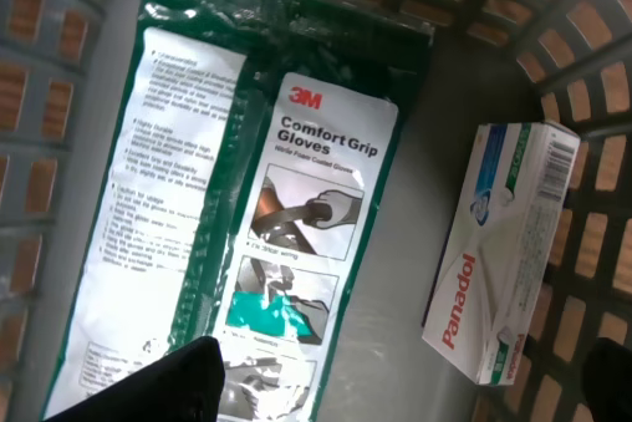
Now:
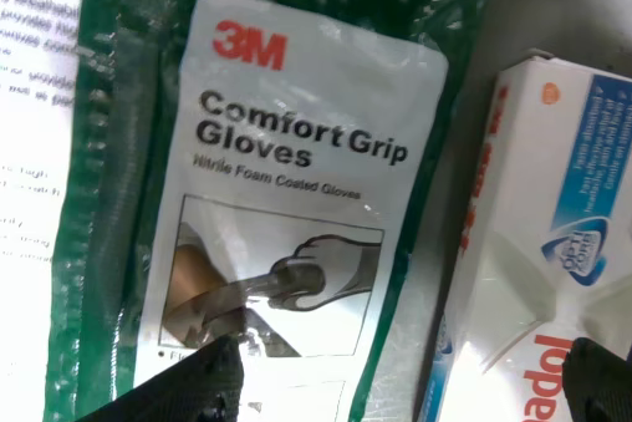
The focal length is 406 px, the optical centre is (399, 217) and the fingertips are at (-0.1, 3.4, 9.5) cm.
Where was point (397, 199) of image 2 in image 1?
[371, 175]
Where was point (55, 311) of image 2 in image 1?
[202, 216]
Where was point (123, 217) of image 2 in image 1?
[240, 172]
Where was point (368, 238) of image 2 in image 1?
[356, 194]
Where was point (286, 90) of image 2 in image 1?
[320, 118]
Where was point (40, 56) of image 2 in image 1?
[217, 99]
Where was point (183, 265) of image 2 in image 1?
[264, 198]
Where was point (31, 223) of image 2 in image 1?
[200, 172]
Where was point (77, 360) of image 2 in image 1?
[208, 243]
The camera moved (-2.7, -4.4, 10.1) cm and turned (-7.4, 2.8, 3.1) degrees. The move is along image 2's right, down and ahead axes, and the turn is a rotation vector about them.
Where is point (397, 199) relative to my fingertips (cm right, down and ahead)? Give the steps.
Match in image 1: (371, 175)
Lens distortion: small
Corrected for the turn = (371, 175) rotated by (7.4, -2.8, -3.1) degrees = (346, 123)
Disparity in y = 123 - 199 = -76 px
Pixels from centre = 123 - 217 = -94 px
Depth = (focal length * move down - pixels from centre * move ahead) / disparity = (406 * (-4.4) - (-94) * 10.1) / (-76) = (-1786.4 - (-949.4)) / (-76) = -837 / (-76) = 11.0 cm
Right of the camera = (x - centre x) * depth / focal length = (397 - 399) * 11.0 / 406 = -0.1 cm
Down from the camera = (y - centre y) * depth / focal length = (199 - 217) * 11.0 / 406 = -0.5 cm
From the fingertips = (right, down, depth) - fingertips = (-0.1, -0.5, 11.0) - (-0.1, 3.4, 9.5) = (0.0, -3.9, 1.5) cm
If I closed now, would that point be between the fingertips? no
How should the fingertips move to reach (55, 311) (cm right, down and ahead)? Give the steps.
Match in image 1: (202, 216)
Lens distortion: small
Corrected for the turn = (202, 216) rotated by (7.4, -2.8, -3.1) degrees = (174, 174)
Disparity in y = 174 - 311 = -137 px
Pixels from centre = 174 - 217 = -43 px
Depth = (focal length * move down - pixels from centre * move ahead) / disparity = (406 * (-4.4) - (-43) * 10.1) / (-137) = (-1786.4 - (-434.3)) / (-137) = -1352.1 / (-137) = 9.9 cm
Right of the camera ≈ -8.6 cm
Down from the camera ≈ 2.4 cm
From the fingertips = (right, down, depth) - fingertips = (-8.6, 2.4, 9.9) - (-0.1, 3.4, 9.5) = (-8.5, -1.0, 0.4) cm
If I closed now, would that point be between the fingertips? no
